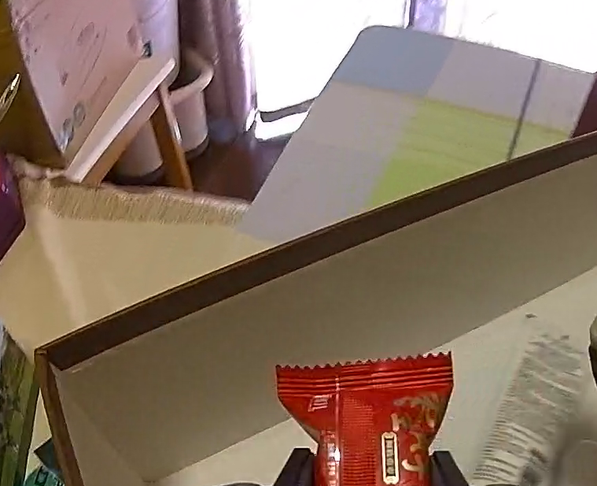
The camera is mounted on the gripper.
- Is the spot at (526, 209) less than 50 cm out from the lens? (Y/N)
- Y
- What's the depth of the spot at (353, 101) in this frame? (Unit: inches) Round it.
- Relative to the camera, the spot at (353, 101) sits at a depth of 17 in.
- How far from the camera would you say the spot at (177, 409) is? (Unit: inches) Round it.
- The z-distance from the camera to the spot at (177, 409) is 8 in.
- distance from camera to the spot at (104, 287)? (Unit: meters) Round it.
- Measured from the camera, the spot at (104, 287) is 0.70 m away.
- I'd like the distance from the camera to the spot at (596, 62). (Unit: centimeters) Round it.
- The spot at (596, 62) sits 122 cm from the camera.
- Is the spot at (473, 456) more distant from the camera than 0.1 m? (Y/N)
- Y
